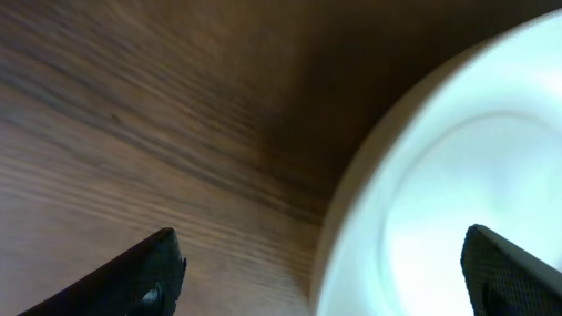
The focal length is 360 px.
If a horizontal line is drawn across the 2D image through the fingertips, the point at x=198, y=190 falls above it.
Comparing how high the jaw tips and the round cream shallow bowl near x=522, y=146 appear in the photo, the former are lower.
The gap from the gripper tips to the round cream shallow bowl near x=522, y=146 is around 4.7 inches.
